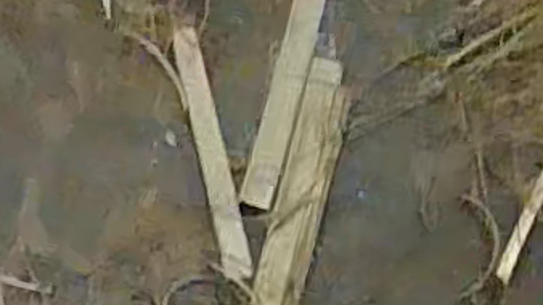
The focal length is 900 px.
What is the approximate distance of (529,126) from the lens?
2.455ft

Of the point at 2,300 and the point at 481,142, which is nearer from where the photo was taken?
the point at 2,300

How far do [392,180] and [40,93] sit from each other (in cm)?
29.0

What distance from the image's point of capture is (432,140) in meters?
0.74

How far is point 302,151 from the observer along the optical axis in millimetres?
719

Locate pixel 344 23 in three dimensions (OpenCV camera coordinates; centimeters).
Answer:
(6.2, -11.0, 77.6)

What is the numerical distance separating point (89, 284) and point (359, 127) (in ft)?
0.81

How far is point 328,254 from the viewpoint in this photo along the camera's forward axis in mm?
690

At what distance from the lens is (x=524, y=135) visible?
0.74 m

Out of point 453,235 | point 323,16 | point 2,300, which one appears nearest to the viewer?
point 2,300

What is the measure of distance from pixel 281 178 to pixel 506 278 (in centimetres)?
18.4

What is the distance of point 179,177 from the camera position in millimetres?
701

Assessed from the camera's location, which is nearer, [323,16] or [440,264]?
[440,264]

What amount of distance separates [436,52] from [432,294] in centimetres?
21.1

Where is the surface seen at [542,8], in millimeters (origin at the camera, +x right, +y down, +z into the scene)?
(231, -123, 792)

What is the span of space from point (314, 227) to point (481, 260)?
12.9cm

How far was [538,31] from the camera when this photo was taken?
0.78m

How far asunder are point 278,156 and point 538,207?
0.20 metres

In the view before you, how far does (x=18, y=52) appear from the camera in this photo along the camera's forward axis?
2.412ft

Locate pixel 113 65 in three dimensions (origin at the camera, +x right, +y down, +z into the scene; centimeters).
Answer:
(-13.1, -7.2, 74.1)

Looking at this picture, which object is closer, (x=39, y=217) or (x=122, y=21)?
(x=39, y=217)

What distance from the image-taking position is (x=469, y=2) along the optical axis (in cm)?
79.4

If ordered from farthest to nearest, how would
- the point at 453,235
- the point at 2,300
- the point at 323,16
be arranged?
the point at 323,16
the point at 453,235
the point at 2,300
